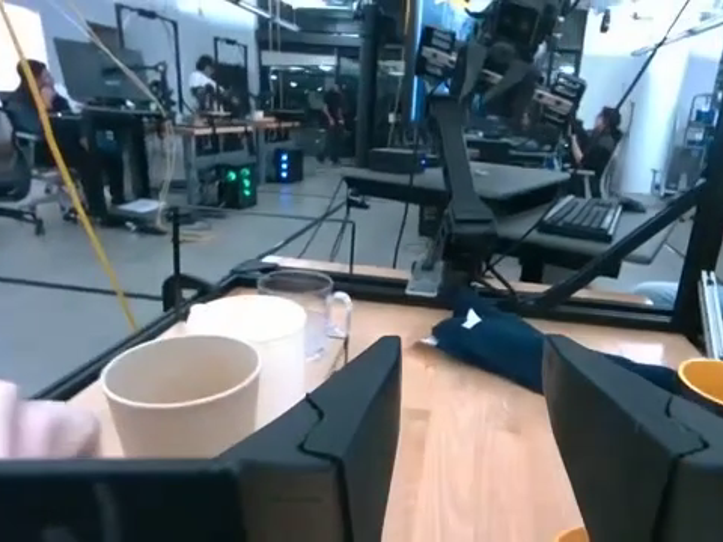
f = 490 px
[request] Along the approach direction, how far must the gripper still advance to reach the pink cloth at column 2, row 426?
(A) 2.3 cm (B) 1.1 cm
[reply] (A)
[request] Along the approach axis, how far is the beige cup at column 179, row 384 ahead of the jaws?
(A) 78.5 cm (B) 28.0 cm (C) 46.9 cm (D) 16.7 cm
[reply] (D)
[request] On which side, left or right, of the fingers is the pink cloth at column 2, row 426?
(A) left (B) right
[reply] (A)
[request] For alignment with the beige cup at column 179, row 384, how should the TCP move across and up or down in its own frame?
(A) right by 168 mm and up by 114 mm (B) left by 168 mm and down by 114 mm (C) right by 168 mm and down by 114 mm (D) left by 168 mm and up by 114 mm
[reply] (B)
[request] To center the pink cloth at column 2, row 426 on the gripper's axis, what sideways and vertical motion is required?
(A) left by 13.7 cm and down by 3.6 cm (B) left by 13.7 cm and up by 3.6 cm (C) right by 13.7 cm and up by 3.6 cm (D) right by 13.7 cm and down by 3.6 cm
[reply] (A)
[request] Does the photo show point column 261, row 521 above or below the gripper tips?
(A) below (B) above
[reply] (A)
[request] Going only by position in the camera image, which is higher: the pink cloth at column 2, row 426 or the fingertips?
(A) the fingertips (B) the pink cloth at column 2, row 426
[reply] (A)
